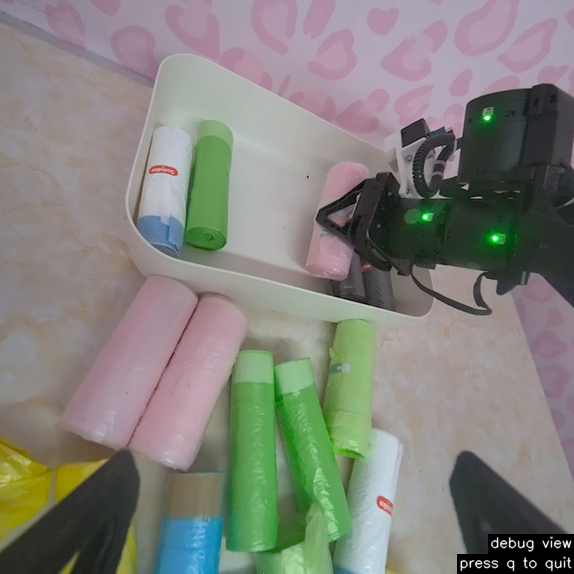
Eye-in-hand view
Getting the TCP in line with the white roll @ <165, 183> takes 12.5 centimetres left and 3.0 centimetres up.
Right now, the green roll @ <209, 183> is 30.6 centimetres from the gripper tips.
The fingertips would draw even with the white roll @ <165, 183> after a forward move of 26.1 centimetres.
